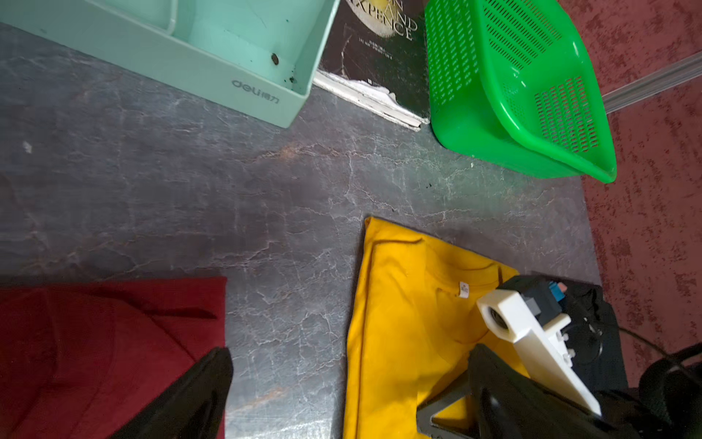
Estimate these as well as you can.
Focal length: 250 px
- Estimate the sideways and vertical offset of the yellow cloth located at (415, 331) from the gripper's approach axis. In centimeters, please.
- 6.4 centimeters to the right, 10.9 centimeters down.
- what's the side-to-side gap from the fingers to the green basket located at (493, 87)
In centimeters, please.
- 13.0 centimeters to the right.
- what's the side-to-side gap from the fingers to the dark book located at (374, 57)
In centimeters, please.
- 2.7 centimeters to the right.
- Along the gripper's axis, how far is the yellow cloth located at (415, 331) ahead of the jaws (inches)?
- 4.0 inches.
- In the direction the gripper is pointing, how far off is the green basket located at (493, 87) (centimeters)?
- 18.3 centimeters.
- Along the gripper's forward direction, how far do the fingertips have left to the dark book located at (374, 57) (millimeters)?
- 242 millimeters.
